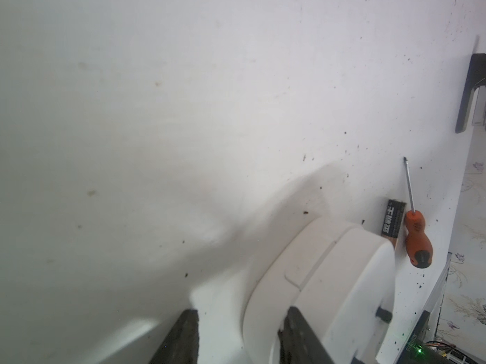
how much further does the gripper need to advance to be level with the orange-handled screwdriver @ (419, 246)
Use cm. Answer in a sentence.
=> The gripper's remaining advance to be level with the orange-handled screwdriver @ (419, 246) is 15.6 cm.
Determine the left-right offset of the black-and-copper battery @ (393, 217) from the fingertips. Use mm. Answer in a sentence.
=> Measured sideways from the fingers, the position of the black-and-copper battery @ (393, 217) is 141 mm to the right.
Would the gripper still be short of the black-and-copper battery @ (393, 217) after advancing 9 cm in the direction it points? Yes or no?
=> Yes
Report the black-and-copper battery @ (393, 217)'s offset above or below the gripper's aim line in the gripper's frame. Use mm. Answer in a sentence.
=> In the end effector's frame, the vertical correction needed to align with the black-and-copper battery @ (393, 217) is 35 mm down.
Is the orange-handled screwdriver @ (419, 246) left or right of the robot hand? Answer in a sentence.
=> From the hand's current position, the orange-handled screwdriver @ (419, 246) is to the right.
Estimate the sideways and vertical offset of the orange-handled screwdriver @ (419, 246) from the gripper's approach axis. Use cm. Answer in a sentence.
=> To line the gripper up with the orange-handled screwdriver @ (419, 246) in its own frame, it should move 21.0 cm to the right and 9.7 cm down.
